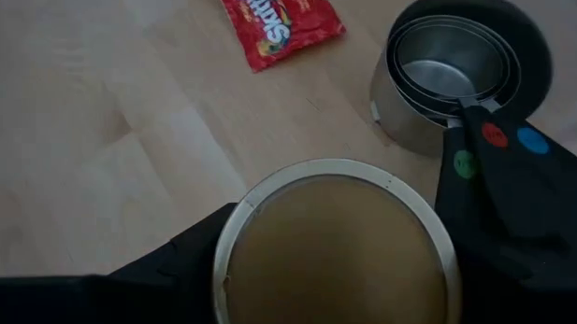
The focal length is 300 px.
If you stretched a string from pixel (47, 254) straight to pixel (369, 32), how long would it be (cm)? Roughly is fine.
26 cm
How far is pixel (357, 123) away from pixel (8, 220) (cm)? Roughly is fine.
24 cm
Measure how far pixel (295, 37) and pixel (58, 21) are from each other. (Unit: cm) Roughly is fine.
19 cm
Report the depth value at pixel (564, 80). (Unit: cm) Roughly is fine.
20 cm
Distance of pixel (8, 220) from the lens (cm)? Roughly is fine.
20 cm
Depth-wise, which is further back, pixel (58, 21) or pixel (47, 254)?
pixel (58, 21)
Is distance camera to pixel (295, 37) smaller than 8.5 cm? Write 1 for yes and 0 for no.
0
